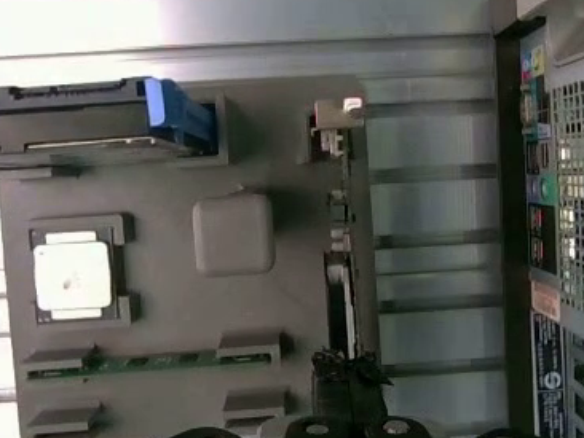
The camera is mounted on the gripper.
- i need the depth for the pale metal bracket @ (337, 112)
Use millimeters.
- 251 millimeters
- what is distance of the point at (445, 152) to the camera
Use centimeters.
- 37.7 centimeters
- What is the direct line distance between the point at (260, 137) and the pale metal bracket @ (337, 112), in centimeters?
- 12.7 centimeters
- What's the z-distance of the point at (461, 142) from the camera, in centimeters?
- 37.6 centimeters
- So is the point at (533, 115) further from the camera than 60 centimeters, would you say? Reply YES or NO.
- NO
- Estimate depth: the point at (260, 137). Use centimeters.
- 37.2 centimeters
